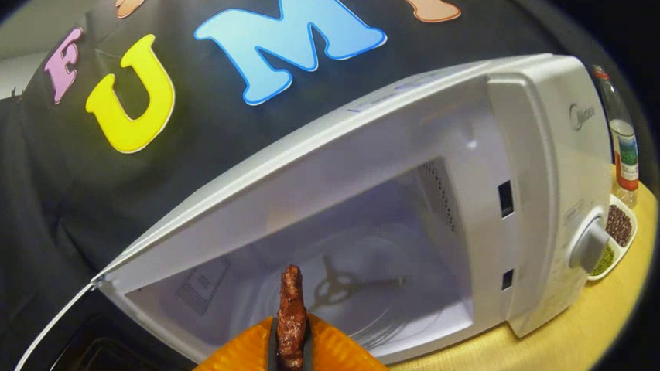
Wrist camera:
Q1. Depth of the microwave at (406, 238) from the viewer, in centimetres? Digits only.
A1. 31.1

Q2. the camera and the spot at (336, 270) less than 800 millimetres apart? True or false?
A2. true

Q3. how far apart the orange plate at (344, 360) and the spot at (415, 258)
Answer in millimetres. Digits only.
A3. 215

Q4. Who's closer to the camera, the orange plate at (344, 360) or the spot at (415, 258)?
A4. orange plate at (344, 360)

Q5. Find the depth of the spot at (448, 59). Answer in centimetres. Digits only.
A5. 46.1

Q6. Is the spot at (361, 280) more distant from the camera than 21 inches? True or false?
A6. false

